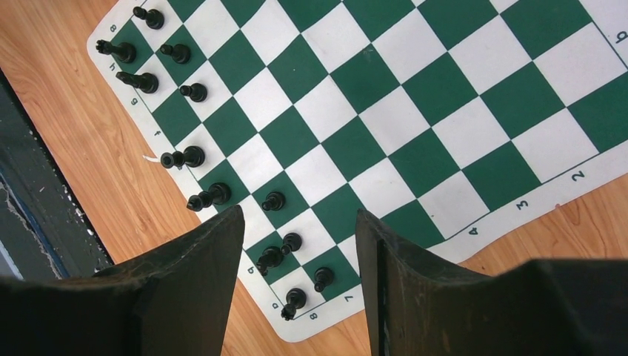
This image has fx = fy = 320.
How far away does the spot at (201, 105) sit from the point where this was shot? Use centimetres.
27.0
Which of the two, the spot at (491, 325) or the spot at (576, 212), is further from the camera?
spot at (576, 212)
From the camera's viewpoint, is the spot at (212, 27) closer in than the spot at (557, 212)? Answer yes or no.
no
When you look at this picture and think about how far things are from the camera, which would you say is nearer, the spot at (150, 127) or the spot at (565, 114)?
spot at (565, 114)
Length of the straight line joining the spot at (557, 212) and the spot at (212, 27)? Use centimetres.
29.0
